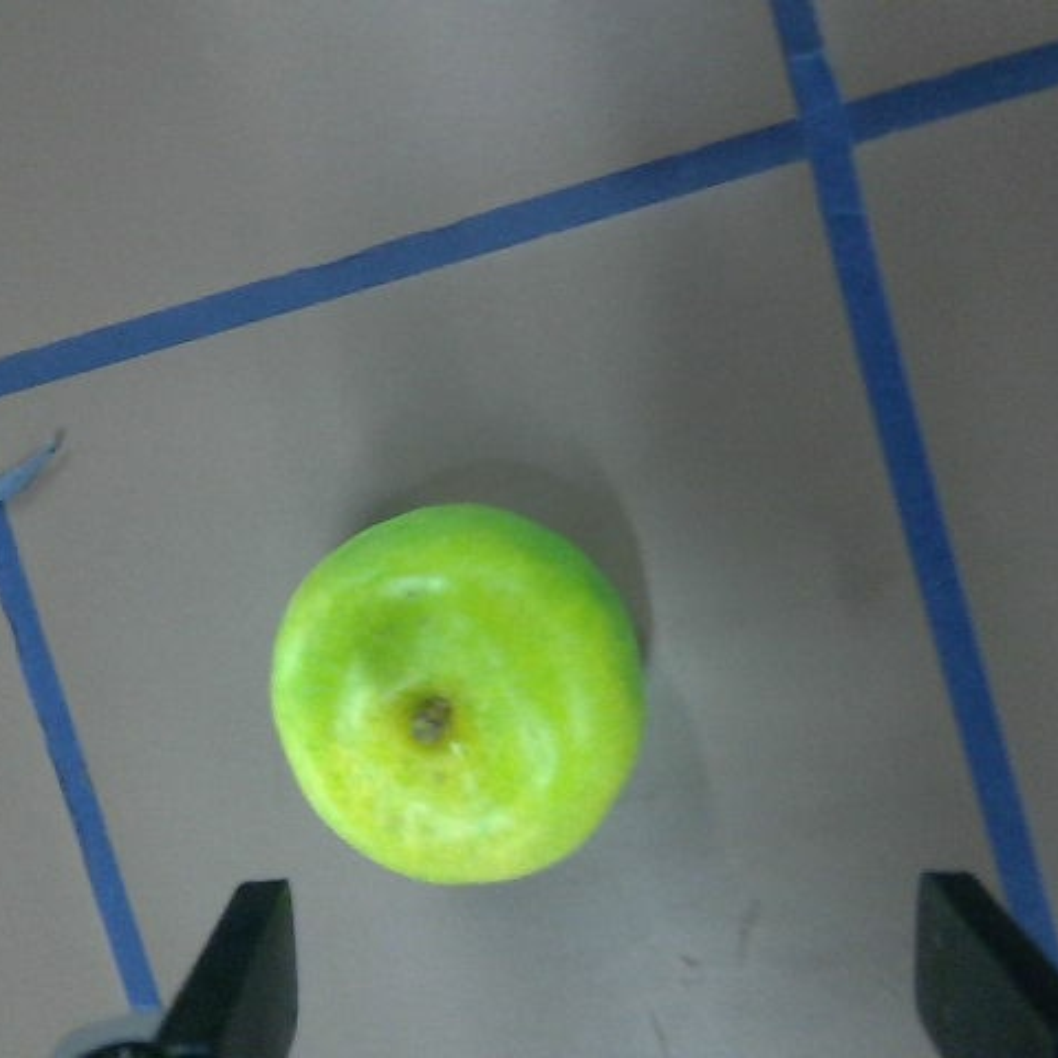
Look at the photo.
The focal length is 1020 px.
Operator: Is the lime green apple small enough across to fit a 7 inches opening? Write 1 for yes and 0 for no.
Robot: 1
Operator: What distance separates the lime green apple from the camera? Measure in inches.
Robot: ~8.4 inches.
